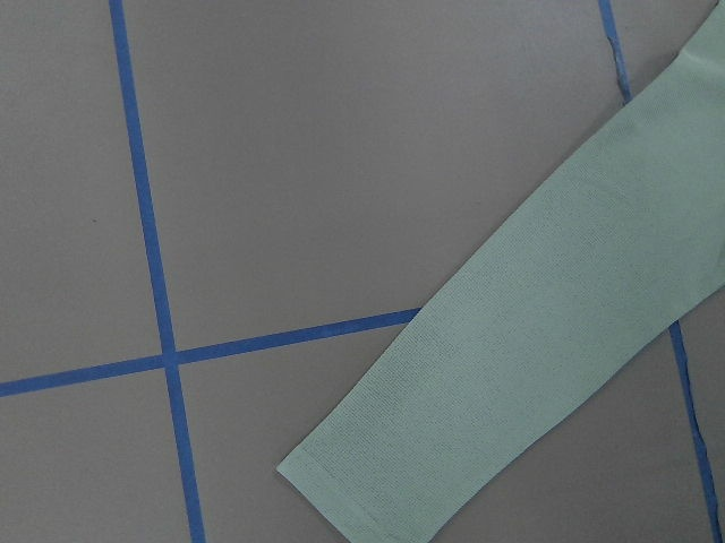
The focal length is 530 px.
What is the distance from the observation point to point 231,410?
1.307 ft

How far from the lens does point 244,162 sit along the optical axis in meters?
0.413

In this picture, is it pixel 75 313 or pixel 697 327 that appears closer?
pixel 75 313

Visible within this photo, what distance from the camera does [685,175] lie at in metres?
0.442

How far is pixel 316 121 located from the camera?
0.420 meters

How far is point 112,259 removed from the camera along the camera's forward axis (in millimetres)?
399

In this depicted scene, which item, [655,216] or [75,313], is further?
[655,216]

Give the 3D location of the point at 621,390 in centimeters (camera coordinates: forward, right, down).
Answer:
(42.5, 20.8, 9.4)

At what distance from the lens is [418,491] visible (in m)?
0.404

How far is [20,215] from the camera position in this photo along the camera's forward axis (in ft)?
1.301

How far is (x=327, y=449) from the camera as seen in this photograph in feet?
1.317

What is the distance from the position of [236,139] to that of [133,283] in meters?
0.136

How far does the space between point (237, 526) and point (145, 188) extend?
10.46 inches

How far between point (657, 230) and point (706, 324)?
8.8cm

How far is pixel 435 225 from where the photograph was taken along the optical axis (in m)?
0.423

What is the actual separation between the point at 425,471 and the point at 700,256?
28.8 cm

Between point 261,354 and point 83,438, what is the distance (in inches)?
5.62

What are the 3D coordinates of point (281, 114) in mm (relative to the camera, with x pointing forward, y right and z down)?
(418, -65, -127)

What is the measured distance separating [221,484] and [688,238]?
1.388ft

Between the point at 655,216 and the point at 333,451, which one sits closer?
the point at 333,451

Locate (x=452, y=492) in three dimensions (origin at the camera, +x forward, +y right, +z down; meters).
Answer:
(0.407, 0.069, 0.169)
